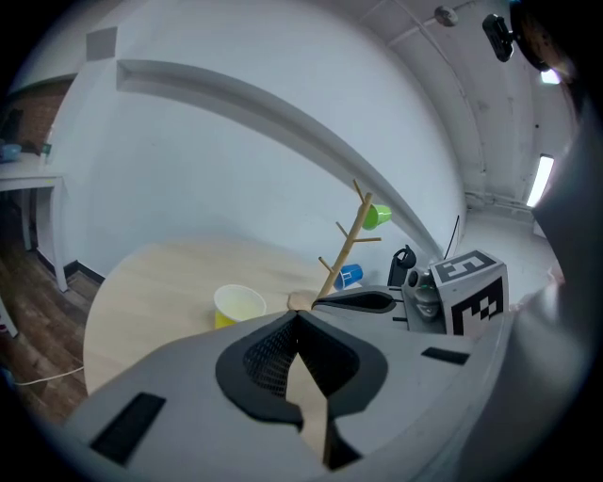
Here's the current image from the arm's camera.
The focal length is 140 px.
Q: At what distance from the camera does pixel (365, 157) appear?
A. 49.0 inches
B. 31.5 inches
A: B.
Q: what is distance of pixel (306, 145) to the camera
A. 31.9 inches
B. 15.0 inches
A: A.
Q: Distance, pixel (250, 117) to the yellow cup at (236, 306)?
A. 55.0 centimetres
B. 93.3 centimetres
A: B.
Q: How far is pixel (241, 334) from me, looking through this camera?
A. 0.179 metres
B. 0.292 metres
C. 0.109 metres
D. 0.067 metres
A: D.
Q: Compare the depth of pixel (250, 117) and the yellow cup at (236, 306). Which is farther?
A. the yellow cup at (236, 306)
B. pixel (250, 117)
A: B.
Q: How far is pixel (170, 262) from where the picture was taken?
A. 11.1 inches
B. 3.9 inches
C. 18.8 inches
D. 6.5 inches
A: A.
